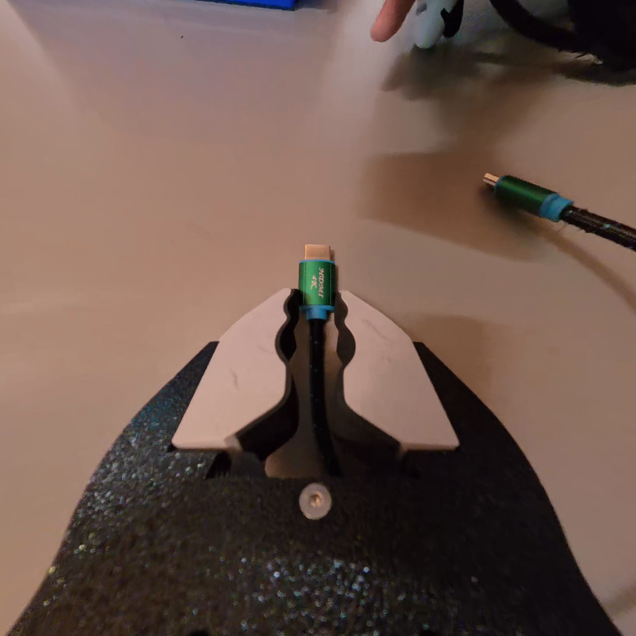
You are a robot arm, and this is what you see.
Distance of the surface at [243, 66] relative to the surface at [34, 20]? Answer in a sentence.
My estimate is 17.9 centimeters.
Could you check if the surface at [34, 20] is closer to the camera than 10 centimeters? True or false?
false
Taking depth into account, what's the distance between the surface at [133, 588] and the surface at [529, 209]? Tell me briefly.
About 19.1 centimeters apart.
